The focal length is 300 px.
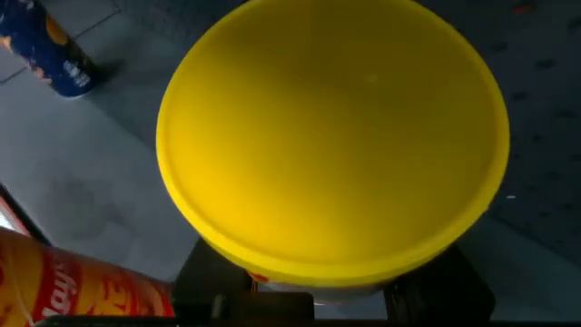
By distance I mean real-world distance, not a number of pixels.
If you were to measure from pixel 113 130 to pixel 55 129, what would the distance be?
8.0 cm

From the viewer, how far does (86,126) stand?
37.9 cm

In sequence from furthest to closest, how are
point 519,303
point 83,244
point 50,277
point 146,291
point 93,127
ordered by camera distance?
point 93,127, point 83,244, point 519,303, point 146,291, point 50,277

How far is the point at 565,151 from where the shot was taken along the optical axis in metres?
0.19

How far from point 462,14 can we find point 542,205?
0.17 meters

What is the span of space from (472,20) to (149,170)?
324 millimetres

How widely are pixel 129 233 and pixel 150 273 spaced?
0.164 feet

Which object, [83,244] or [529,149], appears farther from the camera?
[83,244]

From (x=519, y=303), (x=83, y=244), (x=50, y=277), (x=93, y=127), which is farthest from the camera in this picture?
(x=93, y=127)

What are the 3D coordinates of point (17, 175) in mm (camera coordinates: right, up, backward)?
(-312, -11, -346)

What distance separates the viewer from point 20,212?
0.32m

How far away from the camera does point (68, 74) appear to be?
369 mm

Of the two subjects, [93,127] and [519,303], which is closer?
[519,303]

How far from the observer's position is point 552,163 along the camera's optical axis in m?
0.20

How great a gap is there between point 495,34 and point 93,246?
36.9 cm

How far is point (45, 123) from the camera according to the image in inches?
15.28

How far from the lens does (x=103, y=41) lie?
47.2cm

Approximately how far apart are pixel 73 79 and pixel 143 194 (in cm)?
19.2

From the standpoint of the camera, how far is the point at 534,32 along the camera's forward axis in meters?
0.16

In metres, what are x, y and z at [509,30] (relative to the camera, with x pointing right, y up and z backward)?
(0.123, 0.075, -0.164)

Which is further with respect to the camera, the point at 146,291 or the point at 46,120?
the point at 46,120

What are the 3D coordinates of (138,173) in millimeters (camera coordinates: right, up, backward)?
(-168, -9, -335)

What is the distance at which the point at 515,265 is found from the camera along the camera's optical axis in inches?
10.14
